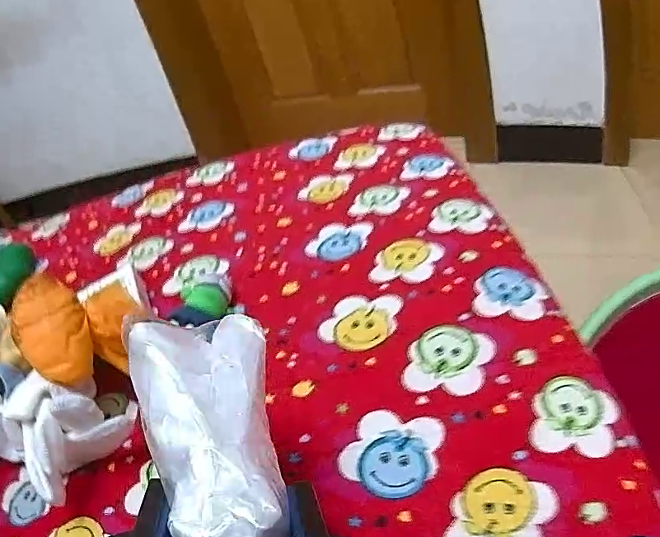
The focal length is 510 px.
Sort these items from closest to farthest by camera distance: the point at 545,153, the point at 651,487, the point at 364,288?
1. the point at 651,487
2. the point at 364,288
3. the point at 545,153

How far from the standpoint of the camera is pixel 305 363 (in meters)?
0.222

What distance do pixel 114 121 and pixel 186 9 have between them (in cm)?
48.3

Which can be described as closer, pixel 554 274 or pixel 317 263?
pixel 317 263

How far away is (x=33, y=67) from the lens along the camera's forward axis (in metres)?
1.519

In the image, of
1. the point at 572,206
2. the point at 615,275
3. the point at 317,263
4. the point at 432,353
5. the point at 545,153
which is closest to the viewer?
the point at 432,353

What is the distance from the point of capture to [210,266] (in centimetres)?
30.2

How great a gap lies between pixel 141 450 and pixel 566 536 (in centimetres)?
17.2

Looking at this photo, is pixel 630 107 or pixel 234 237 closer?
pixel 234 237

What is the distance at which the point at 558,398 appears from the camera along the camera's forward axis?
18.1cm

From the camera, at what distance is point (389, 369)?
21.0cm

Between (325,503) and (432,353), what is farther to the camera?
(432,353)

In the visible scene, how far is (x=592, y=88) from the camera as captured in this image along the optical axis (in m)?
1.317

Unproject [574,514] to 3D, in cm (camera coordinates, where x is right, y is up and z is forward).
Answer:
(8.6, -7.6, 14.2)

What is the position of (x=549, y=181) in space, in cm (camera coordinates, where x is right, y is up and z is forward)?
(65.2, 27.5, 140.2)

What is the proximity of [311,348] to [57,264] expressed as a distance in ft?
0.810

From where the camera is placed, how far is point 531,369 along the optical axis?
195 mm

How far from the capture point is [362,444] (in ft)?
0.600

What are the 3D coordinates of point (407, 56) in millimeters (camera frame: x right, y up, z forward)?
(276, 703, 1576)

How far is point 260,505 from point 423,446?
0.100 m

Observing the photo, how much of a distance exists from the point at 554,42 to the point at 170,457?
151.9cm

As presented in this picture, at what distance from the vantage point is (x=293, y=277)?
0.907 feet

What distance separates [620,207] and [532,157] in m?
0.333
